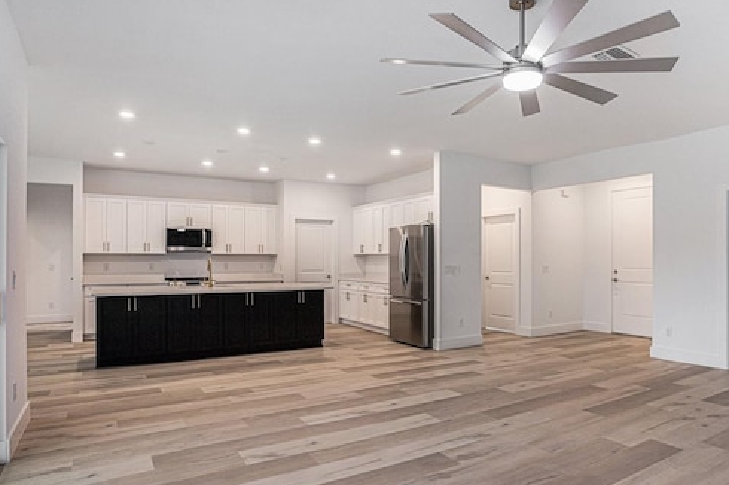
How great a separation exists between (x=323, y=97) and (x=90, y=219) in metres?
5.32

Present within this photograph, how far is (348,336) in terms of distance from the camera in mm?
7706

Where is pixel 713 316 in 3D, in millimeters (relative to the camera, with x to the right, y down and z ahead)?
(3969, 837, 5201)

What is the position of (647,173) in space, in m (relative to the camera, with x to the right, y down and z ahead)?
(3.57, -0.87, 5.87)

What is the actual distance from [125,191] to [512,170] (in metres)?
6.40

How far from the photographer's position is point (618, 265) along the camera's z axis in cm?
770

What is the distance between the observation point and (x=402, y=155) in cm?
696

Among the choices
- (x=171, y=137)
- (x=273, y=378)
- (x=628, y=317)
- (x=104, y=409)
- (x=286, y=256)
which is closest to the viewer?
(x=104, y=409)

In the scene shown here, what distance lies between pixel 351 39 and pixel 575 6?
1.65 m

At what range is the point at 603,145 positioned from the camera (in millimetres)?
6097

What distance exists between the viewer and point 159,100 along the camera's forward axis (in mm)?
4737

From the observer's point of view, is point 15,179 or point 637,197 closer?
point 15,179

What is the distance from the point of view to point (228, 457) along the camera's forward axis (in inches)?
119

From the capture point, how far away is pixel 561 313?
7.86 metres

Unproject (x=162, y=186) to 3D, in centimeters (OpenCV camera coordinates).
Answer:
(-350, -96, 875)

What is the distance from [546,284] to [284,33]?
19.7 ft

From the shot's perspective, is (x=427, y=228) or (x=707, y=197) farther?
(x=427, y=228)

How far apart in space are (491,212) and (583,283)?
6.73 ft

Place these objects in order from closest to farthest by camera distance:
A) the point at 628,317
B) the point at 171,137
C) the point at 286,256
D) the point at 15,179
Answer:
1. the point at 15,179
2. the point at 171,137
3. the point at 628,317
4. the point at 286,256

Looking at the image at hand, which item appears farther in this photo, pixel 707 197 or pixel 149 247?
pixel 149 247

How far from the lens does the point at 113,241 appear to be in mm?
8102

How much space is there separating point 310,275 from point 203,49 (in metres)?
6.01

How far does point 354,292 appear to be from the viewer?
889 centimetres
